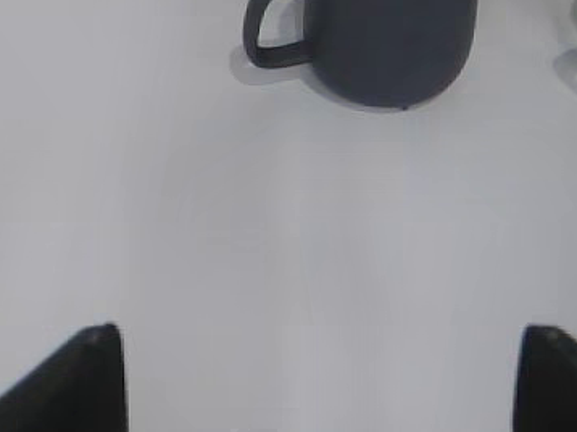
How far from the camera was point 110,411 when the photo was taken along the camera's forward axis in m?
0.113

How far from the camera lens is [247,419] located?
0.997ft

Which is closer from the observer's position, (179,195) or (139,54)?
(179,195)

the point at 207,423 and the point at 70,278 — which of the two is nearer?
the point at 207,423

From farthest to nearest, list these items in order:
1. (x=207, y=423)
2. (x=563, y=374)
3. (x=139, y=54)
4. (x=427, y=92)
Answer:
1. (x=139, y=54)
2. (x=427, y=92)
3. (x=207, y=423)
4. (x=563, y=374)

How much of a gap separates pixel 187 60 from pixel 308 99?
75 millimetres

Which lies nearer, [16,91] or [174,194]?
[174,194]

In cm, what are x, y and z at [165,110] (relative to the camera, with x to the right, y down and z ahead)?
(-6.4, -5.5, 41.1)

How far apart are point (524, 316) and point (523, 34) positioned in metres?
0.191

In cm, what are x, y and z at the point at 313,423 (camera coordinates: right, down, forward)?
(0.9, 7.7, 30.3)

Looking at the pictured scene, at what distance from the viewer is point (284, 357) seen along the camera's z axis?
32.0 cm

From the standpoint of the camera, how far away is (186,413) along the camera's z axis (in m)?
0.306

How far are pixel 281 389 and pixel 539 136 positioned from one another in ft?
0.615

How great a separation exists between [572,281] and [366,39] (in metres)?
0.144

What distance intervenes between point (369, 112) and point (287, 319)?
0.430 feet

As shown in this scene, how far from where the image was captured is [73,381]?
10.0 centimetres

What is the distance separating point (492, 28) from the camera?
0.452m

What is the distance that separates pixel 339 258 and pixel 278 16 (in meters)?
0.177

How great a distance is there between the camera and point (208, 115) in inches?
16.07

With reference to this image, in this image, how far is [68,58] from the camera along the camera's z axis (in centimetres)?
43.8

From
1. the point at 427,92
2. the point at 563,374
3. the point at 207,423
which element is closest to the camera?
the point at 563,374

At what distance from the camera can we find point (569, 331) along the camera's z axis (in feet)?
1.066

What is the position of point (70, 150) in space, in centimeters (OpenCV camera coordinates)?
(-10.8, -3.2, 39.4)
